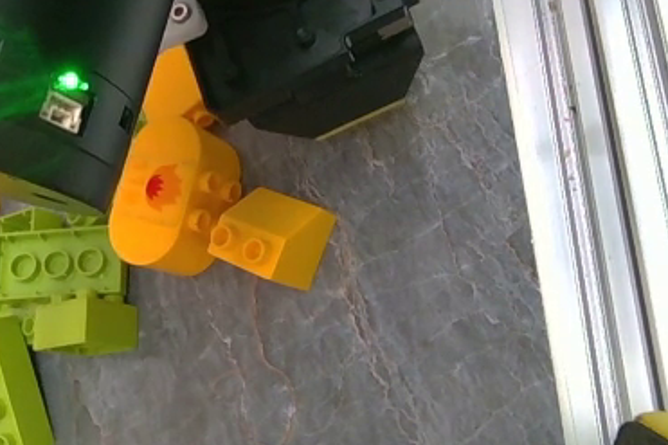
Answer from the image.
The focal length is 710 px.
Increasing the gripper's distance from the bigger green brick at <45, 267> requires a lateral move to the right.
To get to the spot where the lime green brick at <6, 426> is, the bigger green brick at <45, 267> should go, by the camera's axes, 0.015 metres left, 0.069 metres down and 0.011 metres back.
